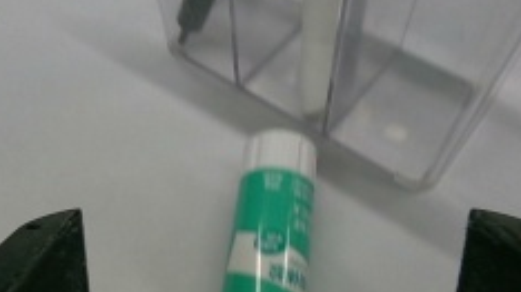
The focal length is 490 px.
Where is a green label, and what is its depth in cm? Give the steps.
Pixel: (266, 266)
Edge pixels: (229, 256), (306, 267)
Span in the image = √((306 - 229)² + (267 - 256)²) = 78 px
True span ≈ 2.2 cm
Distance = focal length × true span / span in the image = 490 × 2.2 / 78 = 13.8 cm
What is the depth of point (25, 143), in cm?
19.5
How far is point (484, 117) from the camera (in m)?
0.186
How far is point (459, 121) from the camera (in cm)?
18.3
